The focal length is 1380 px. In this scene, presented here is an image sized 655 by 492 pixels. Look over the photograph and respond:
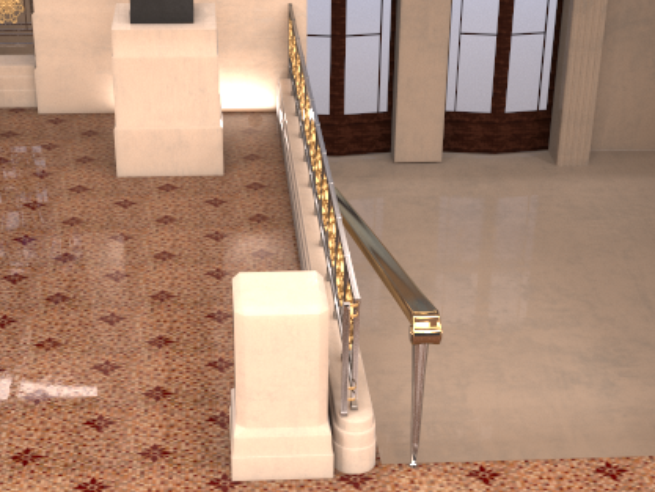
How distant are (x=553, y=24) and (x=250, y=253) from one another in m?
10.8

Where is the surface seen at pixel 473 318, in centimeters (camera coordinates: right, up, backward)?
(149, -74, -1413)

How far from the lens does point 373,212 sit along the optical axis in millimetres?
16675

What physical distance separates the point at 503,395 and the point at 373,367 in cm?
129

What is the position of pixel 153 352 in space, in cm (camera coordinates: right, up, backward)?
(-88, -54, -699)

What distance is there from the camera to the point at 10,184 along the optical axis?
9.09 meters

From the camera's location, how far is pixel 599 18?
1749 cm

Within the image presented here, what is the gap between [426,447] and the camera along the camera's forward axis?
11.8m

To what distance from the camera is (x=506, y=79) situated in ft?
59.4

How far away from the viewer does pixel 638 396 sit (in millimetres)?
12685

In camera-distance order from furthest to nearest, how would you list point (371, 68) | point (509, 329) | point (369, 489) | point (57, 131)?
point (371, 68) → point (509, 329) → point (57, 131) → point (369, 489)

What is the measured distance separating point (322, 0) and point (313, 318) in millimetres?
12328

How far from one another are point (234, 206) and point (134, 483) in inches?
125

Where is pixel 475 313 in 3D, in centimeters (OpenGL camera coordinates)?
(151, -70, -1422)

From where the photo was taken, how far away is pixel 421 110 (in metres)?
17.9

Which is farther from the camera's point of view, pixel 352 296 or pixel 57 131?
pixel 57 131

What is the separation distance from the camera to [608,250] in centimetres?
1575

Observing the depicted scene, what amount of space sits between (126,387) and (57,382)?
0.34 metres

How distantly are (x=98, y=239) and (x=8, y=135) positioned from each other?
201 cm

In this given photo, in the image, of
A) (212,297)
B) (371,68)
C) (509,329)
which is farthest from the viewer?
(371,68)

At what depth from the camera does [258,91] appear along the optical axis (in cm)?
1047

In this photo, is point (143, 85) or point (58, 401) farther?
point (143, 85)

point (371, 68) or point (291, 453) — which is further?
point (371, 68)
